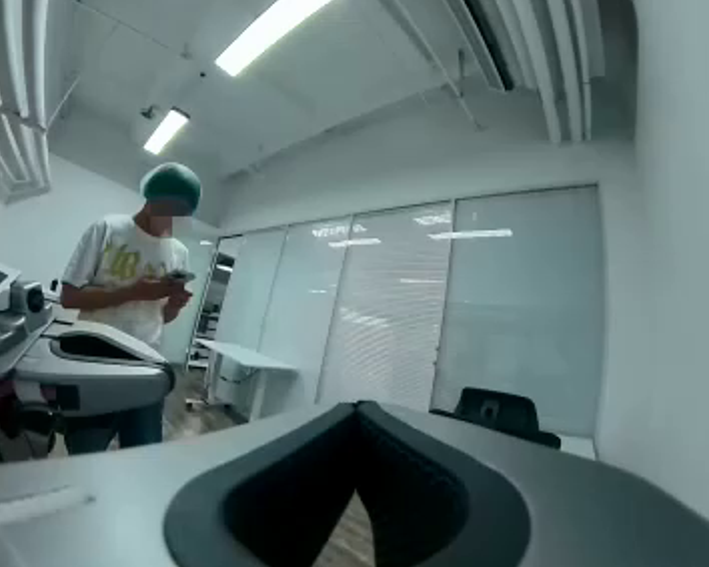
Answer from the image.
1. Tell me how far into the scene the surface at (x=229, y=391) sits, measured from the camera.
Around 3.64 metres.
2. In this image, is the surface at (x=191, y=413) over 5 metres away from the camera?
no
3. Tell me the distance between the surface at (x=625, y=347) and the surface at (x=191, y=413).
Looks like 4.11 metres.
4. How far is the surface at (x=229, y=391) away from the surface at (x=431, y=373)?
I'd say 2.64 metres.
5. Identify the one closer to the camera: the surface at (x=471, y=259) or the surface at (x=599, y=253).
Going with the surface at (x=599, y=253).
